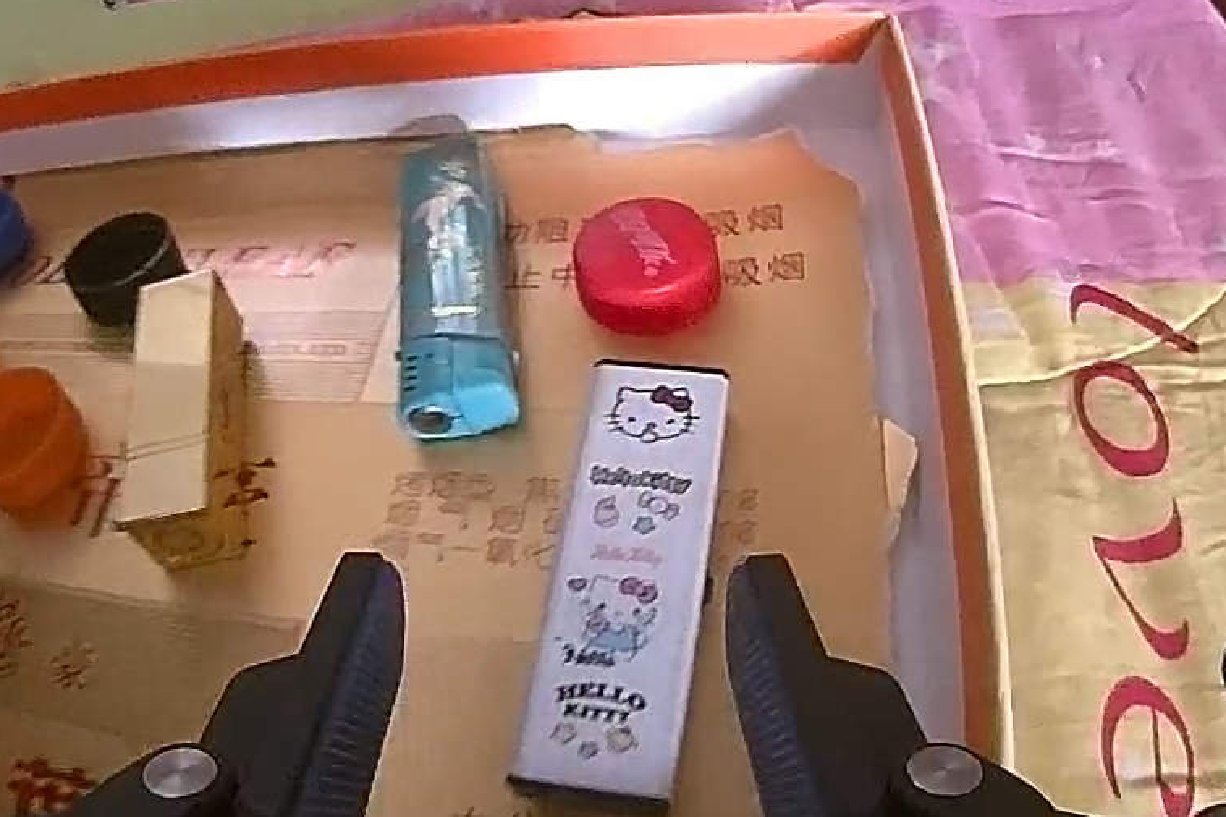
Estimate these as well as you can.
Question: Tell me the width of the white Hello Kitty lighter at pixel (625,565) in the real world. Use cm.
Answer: About 2.5 cm

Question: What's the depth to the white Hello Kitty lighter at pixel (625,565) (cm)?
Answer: About 15.6 cm

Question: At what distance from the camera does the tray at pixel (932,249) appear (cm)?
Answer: About 17.4 cm

